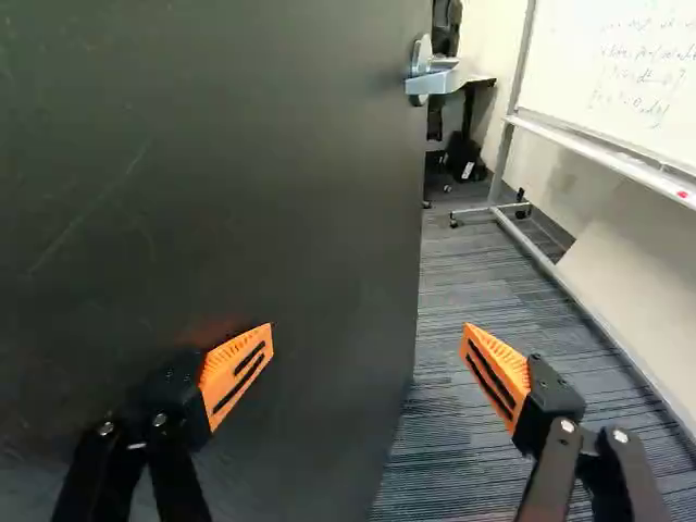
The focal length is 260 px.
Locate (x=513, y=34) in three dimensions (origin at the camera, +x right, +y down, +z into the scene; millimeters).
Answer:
(1087, -1649, 1759)

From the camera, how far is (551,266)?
4.299 feet

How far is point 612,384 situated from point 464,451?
63.4 centimetres

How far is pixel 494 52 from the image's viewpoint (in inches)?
79.99

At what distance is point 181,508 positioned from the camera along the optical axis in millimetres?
76

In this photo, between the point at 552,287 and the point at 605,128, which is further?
the point at 552,287

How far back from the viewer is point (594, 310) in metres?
1.118

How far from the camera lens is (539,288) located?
1.329m

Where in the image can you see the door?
(218, 218)

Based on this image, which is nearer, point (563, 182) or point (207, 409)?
point (207, 409)

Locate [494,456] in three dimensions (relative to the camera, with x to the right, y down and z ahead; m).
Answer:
(0.443, 0.597, 0.827)

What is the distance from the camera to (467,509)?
0.738m

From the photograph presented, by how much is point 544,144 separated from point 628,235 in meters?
0.894

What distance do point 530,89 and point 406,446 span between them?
1.702 metres

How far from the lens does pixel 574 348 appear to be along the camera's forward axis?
3.504 ft

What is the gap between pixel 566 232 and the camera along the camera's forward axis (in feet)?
4.935

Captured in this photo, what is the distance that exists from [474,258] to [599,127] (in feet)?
2.636

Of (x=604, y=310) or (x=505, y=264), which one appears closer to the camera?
(x=604, y=310)
